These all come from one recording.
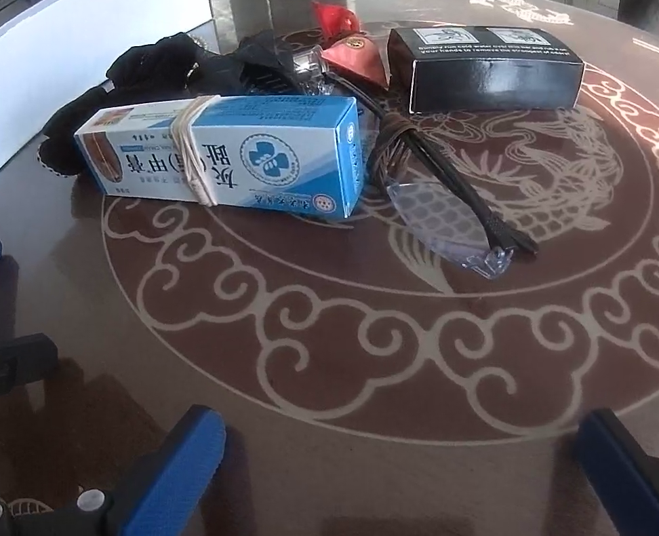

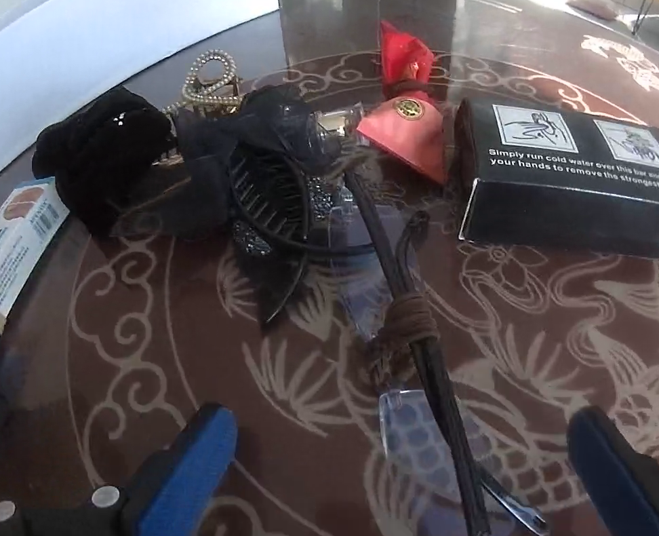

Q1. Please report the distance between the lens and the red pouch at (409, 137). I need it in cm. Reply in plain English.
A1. Looks like 16.5 cm.

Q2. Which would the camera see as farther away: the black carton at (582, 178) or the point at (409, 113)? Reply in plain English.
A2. The point at (409, 113) is the more distant one.

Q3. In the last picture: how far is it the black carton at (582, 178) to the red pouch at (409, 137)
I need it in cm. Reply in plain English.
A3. approx 7.2 cm

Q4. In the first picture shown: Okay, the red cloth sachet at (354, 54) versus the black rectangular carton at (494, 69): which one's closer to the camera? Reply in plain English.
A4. Going with the black rectangular carton.

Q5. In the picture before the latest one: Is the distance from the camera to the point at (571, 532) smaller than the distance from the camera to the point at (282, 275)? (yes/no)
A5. Yes

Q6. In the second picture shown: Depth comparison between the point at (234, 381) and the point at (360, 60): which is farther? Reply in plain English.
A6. The point at (360, 60) is deeper.

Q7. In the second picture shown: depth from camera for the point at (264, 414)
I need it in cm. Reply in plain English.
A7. It's 12.2 cm away.

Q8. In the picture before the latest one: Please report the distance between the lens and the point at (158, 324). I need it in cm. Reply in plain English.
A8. That's 14.7 cm.

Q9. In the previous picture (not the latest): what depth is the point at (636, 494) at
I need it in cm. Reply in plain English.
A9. Roughly 6.1 cm from the viewpoint.

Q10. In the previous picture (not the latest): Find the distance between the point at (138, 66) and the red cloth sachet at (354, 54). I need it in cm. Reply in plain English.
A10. roughly 12.4 cm

